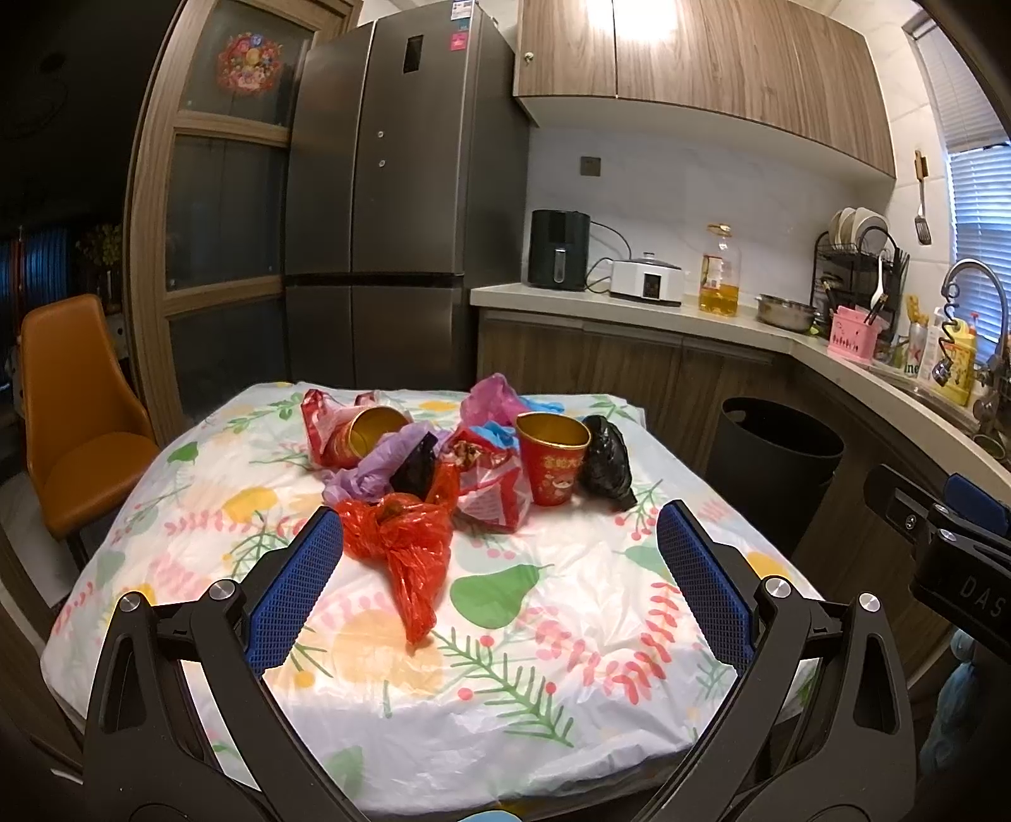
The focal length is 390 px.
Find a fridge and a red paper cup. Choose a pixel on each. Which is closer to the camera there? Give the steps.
Fridge: pixel (405, 203), depth ≈ 97.1 cm
Red paper cup: pixel (549, 460), depth ≈ 36.8 cm
Comparison: 36.8 < 97.1
Closer: red paper cup
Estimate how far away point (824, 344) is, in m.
0.916
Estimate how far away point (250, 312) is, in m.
1.161
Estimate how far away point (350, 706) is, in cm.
17.0
